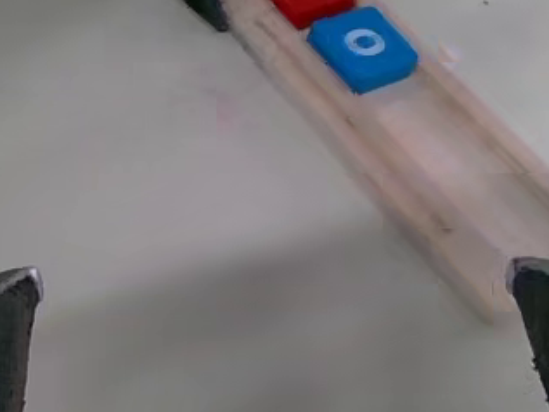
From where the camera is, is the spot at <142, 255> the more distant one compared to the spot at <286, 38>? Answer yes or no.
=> no
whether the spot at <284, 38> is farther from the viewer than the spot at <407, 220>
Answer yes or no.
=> yes
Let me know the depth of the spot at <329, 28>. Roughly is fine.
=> Maybe 27 cm.
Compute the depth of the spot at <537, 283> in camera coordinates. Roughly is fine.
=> Roughly 10 cm from the viewpoint.
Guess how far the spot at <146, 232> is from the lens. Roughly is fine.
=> That's 20 cm.
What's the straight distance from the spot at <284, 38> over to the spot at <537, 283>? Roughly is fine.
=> 18 cm or so.
